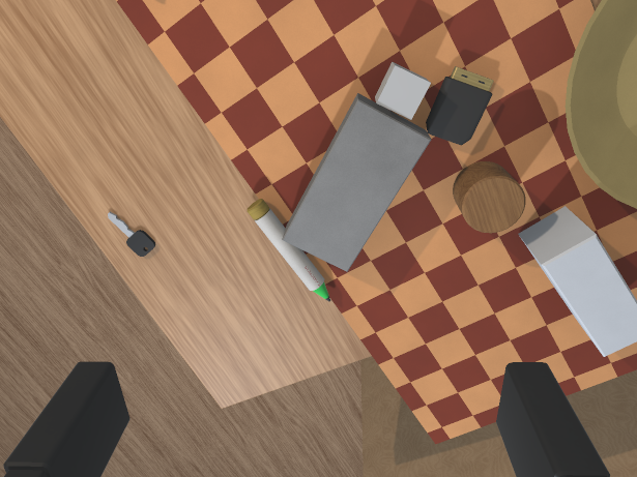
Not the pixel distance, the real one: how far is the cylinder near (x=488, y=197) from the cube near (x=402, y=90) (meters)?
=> 0.088 meters
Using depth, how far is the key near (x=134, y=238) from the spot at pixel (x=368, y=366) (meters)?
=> 0.702 meters
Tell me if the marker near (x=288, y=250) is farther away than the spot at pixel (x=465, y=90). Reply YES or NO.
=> YES
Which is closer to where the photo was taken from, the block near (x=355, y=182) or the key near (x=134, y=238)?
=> the block
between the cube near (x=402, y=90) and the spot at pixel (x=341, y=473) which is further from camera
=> the spot at pixel (x=341, y=473)
